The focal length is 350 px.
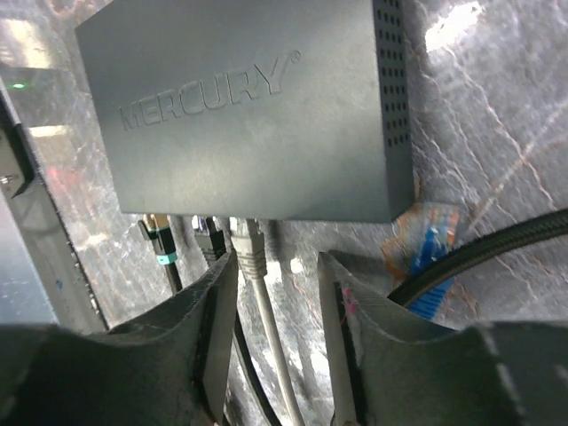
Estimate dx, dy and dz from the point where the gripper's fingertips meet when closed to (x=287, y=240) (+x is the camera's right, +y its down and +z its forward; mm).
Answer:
(4, -8, 15)

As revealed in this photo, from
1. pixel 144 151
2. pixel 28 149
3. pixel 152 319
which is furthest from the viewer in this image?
pixel 28 149

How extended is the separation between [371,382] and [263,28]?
0.106m

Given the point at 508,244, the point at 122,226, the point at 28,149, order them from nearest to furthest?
the point at 508,244 < the point at 122,226 < the point at 28,149

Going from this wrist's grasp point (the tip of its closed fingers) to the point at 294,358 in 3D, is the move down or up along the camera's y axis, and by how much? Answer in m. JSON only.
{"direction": "down", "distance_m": 0.057}

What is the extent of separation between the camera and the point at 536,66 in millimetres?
93

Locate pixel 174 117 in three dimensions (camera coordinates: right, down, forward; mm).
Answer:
(-47, -42, 150)

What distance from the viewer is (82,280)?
0.332 metres

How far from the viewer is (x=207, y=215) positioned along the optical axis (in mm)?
155

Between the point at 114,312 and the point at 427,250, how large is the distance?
288mm

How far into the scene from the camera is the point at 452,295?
125mm

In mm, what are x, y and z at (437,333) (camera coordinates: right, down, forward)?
(30, 23, 67)

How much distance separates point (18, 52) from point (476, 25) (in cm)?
33.8

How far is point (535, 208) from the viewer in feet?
0.336

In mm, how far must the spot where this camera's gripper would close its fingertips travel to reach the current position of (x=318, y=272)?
19

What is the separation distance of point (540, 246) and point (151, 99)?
0.523 ft

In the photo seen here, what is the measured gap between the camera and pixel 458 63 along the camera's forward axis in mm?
104

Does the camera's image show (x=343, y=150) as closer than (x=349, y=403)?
No

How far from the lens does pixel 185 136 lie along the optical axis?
0.149 meters

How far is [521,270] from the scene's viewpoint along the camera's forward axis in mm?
109

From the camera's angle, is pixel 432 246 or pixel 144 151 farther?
pixel 144 151

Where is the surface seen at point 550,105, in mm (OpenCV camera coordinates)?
(73, -30, 94)

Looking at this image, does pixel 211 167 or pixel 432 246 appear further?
pixel 211 167

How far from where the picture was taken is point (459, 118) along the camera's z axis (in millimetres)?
108

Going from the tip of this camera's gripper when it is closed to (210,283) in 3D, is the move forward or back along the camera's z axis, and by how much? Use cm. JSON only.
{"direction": "back", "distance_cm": 4.2}

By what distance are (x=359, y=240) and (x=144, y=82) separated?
0.118 meters
